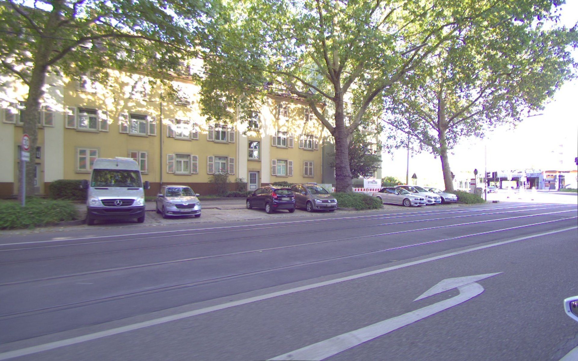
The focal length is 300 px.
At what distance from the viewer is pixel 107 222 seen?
1155 centimetres

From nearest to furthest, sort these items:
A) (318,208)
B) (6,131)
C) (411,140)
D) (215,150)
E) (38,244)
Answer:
(38,244)
(318,208)
(6,131)
(215,150)
(411,140)

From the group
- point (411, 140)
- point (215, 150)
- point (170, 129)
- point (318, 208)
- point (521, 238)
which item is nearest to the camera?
point (521, 238)

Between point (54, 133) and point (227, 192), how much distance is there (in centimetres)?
1266

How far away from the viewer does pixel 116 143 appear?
2319cm

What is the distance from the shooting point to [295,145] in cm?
3252

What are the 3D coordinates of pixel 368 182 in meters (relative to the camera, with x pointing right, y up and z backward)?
(9.69, 0.02, -36.89)

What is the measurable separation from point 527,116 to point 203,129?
106 ft

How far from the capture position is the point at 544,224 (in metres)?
11.0

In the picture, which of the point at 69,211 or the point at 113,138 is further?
the point at 113,138

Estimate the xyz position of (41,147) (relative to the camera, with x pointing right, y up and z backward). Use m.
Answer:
(-17.35, 2.37, -20.63)

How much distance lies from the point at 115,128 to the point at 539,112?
36075 mm

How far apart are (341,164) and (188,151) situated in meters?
13.9

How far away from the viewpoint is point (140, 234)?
8523 mm

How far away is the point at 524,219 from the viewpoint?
1251cm

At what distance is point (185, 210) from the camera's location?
43.7 feet

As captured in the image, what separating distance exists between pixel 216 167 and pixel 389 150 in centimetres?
1845

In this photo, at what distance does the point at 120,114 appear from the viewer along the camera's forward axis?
2325 centimetres

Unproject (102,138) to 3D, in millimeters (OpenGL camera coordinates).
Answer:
(-14447, 3257, -22638)

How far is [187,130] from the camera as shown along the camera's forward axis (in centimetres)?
2633

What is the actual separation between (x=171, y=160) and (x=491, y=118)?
2896 centimetres

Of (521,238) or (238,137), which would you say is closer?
(521,238)

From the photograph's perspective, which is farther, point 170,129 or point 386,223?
point 170,129
